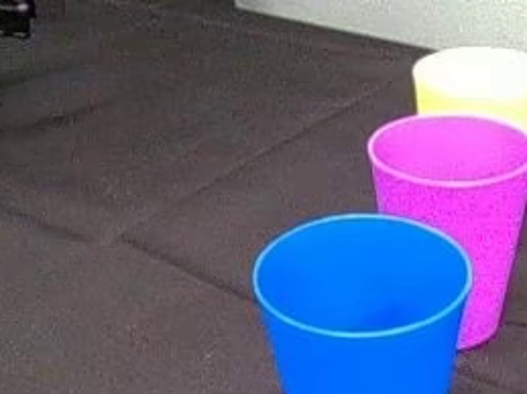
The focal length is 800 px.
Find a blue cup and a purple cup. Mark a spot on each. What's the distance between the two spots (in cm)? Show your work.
Blue cup: at (363, 293), depth ≈ 27.2 cm
Purple cup: at (426, 159), depth ≈ 33.4 cm
Gap in the image plane ≈ 6.2 cm
Depth gap = 33.4 - 27.2 = 6.2 cm
Distance = √(gap in the image plane² + depth gap²) = √(6.2² + 6.2²) = 8.8 cm
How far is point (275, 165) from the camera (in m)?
0.47
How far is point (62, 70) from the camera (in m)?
0.61
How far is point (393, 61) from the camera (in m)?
0.61
